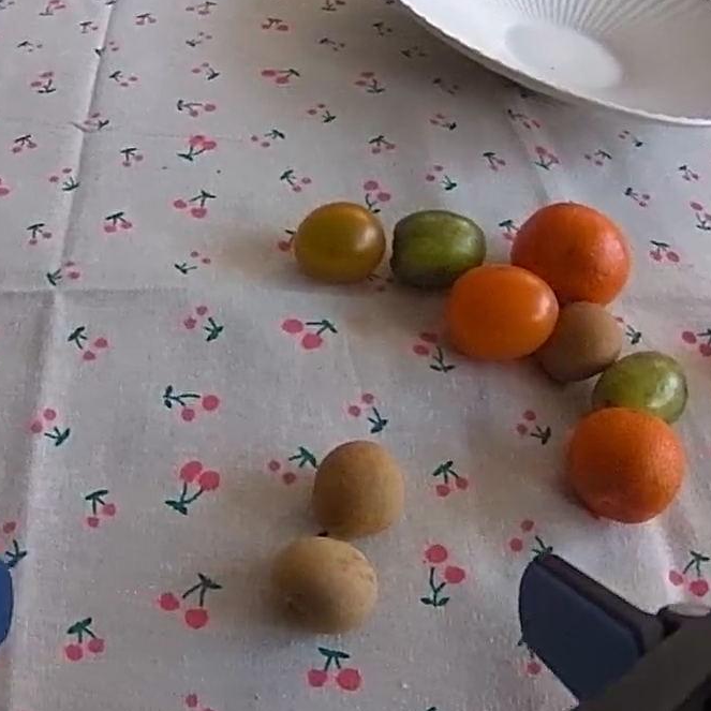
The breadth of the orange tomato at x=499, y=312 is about 37 millimeters.
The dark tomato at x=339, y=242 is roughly 33 millimeters across.
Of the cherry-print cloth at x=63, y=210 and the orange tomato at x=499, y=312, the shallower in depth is the orange tomato.
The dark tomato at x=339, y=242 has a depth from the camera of 274 millimeters.
